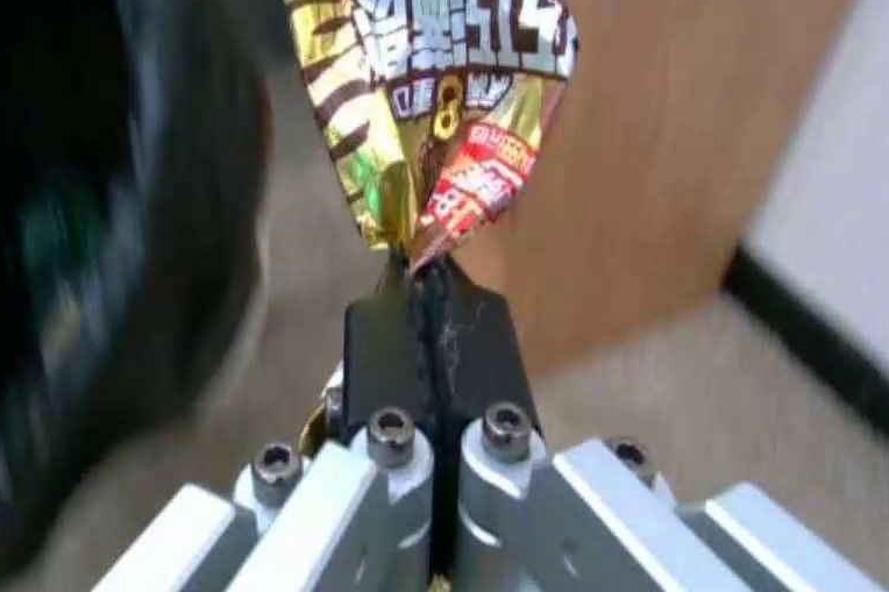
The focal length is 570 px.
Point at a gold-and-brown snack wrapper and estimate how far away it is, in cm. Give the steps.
Location: (435, 30)
Endpoints: (303, 79), (564, 1)
Span in the image = sqrt((564 - 303)**2 + (79 - 1)**2) = 272 px
Actual span ~ 5.8 cm
Depth = focal length * actual span / span in the image = 570 * 5.8 / 272 = 12.2 cm
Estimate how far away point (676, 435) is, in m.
0.54
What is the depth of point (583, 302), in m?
0.55
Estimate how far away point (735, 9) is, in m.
0.45
